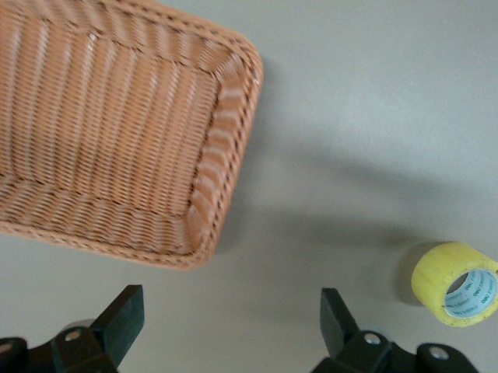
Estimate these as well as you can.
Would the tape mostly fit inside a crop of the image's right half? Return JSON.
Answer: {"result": "yes"}
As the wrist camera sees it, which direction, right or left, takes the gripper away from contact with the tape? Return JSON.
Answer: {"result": "left"}
